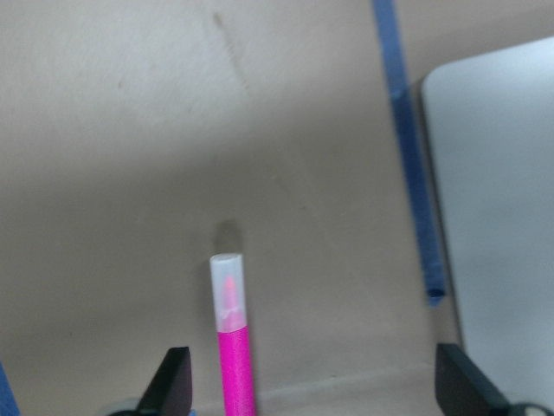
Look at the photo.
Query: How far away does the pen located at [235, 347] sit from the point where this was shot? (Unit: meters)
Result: Close to 0.201 meters.
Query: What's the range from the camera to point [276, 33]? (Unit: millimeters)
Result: 186 millimeters.
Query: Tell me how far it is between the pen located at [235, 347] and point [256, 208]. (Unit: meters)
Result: I'd say 0.070 meters.
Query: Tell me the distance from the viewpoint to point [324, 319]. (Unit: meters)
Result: 0.205 meters from the camera.
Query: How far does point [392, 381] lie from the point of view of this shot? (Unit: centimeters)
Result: Point [392, 381] sits about 20.8 centimeters away.
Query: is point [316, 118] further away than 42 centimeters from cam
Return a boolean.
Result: False
